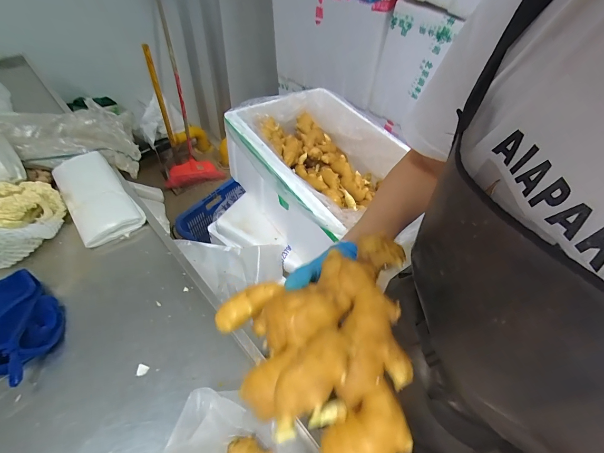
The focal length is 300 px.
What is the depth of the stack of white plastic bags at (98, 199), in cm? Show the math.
Edge pixels: (78, 155), (117, 238)
True size ~ 22.6 cm
Apparent size = sqrt((117 - 78)**2 + (238 - 155)**2) = 92 px
Distance = focal length * true size / apparent size = 300 * 22.6 / 92 = 73.7 cm
